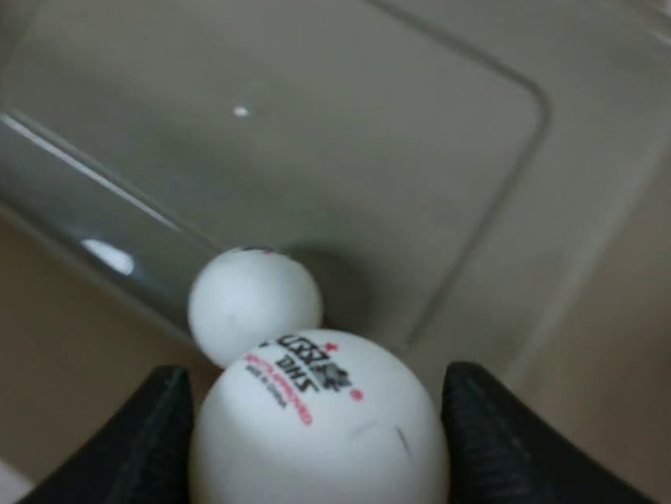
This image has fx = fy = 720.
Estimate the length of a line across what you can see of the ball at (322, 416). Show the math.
Actual span ≈ 3.4 cm
Edges: (197, 416), (438, 416)
Span in pixels = 438 − 197 = 241 px
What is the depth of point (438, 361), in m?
0.229
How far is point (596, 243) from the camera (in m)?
0.220
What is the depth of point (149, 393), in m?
0.104
